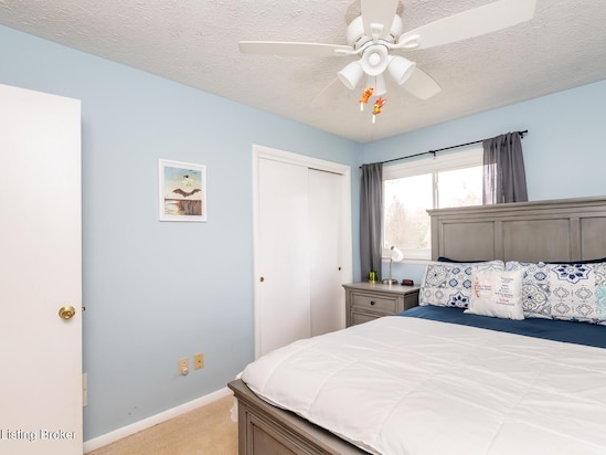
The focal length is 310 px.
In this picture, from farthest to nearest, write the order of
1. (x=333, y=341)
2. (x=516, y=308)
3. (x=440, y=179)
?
(x=440, y=179) → (x=516, y=308) → (x=333, y=341)

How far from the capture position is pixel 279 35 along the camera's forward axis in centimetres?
183

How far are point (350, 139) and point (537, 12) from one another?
232cm

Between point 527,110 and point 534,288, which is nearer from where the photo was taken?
point 534,288

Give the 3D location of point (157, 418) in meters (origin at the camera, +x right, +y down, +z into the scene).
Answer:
(-1.02, 1.34, 2.23)

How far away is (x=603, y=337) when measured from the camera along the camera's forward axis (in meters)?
1.61

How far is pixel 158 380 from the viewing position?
7.43 feet

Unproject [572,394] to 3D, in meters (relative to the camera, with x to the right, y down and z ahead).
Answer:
(0.91, 0.56, 1.02)

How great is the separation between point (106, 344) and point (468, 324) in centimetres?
232

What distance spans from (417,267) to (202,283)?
7.47ft

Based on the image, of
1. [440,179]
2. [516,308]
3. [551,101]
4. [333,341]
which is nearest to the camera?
[333,341]

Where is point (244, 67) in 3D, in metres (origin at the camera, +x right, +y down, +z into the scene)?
(-0.41, -1.12, 2.20)

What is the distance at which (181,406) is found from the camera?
236 cm

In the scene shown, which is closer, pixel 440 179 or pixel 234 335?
pixel 234 335

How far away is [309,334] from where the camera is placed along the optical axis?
3421 millimetres

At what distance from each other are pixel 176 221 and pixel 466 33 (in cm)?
213

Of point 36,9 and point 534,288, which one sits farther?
point 534,288

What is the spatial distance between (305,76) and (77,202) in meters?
1.69

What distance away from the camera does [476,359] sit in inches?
52.9

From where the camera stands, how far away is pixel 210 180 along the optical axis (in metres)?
2.58

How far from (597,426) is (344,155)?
3.30 metres

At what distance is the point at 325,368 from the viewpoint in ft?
4.29

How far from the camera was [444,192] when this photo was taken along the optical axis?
331 centimetres
